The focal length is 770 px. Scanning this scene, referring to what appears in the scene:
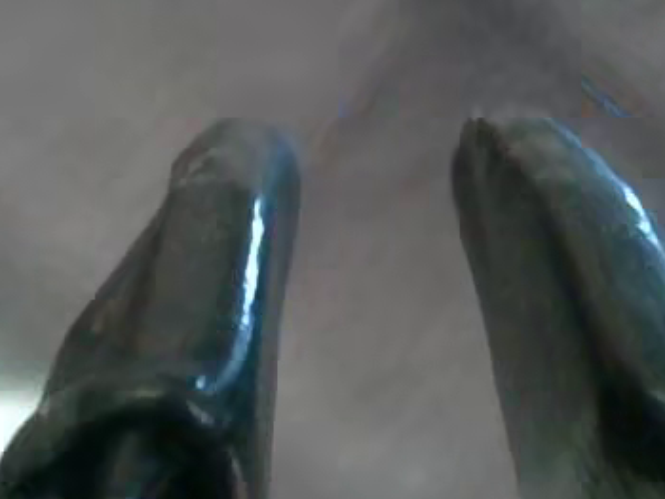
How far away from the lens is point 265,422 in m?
0.067

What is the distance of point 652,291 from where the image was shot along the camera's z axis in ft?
0.206

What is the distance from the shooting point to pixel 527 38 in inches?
31.44

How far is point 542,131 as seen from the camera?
3.32 inches

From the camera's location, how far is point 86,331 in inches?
2.58

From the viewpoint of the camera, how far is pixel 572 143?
3.24 inches

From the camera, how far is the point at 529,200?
0.248 ft

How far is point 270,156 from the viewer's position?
3.29 inches

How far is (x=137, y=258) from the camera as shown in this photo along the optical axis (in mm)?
67
